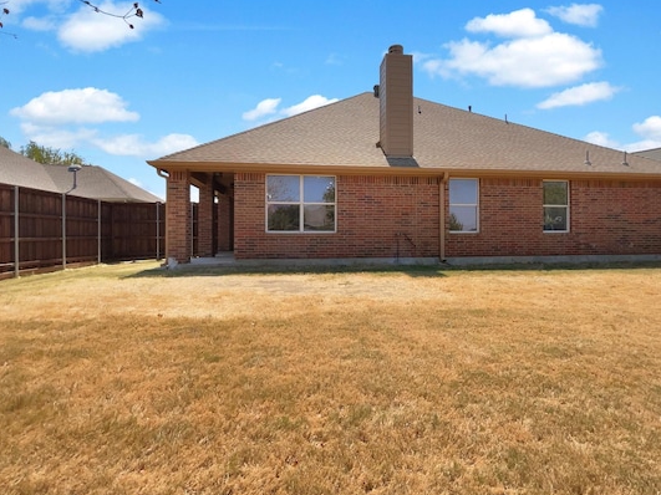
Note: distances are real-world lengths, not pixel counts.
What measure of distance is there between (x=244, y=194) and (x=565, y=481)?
10376 mm

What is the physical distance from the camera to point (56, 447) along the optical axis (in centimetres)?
249

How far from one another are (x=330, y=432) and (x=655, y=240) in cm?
1468

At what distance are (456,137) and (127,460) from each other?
542 inches

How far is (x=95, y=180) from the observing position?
20510mm

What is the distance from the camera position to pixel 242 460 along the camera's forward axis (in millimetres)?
2343

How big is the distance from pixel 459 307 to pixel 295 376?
3.38 m

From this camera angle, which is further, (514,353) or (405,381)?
(514,353)

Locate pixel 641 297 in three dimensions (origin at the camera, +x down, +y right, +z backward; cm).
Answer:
(83, 517, -689)

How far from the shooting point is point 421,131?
14.2 metres

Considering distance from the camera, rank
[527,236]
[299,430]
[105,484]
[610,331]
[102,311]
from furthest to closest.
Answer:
[527,236] → [102,311] → [610,331] → [299,430] → [105,484]

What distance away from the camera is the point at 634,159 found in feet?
45.2

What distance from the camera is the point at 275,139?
12.7m

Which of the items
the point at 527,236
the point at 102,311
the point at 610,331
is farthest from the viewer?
the point at 527,236

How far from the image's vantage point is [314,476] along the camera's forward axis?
7.19ft

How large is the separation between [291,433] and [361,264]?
355 inches

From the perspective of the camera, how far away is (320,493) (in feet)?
6.79

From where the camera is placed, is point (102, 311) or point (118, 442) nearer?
point (118, 442)

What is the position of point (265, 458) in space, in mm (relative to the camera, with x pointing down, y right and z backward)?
(1150, -351, -2360)

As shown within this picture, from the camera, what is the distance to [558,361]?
3.80 meters

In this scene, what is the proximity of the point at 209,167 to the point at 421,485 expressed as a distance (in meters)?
10.2

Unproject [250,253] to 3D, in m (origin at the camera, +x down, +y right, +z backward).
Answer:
(0.14, -2.17, -11.68)

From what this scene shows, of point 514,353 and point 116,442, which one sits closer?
point 116,442
